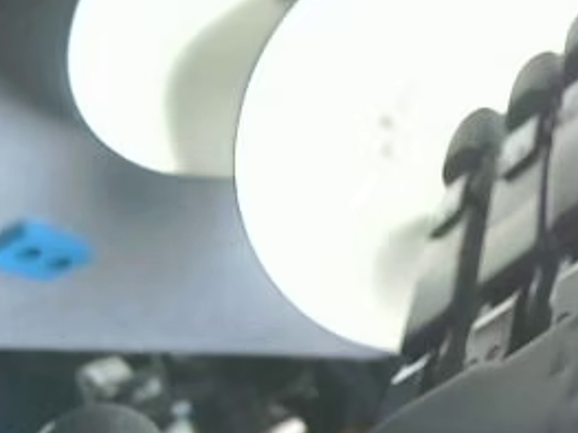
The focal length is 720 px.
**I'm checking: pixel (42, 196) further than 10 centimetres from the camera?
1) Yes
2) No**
1

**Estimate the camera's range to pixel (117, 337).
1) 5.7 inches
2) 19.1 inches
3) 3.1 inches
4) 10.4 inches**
2

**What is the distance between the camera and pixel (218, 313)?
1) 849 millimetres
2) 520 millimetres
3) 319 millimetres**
2

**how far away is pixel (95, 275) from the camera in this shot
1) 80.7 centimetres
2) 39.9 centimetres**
2

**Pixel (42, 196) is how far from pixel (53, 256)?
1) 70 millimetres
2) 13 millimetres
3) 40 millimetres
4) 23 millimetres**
3

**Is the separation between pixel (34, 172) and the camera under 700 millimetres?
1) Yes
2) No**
1

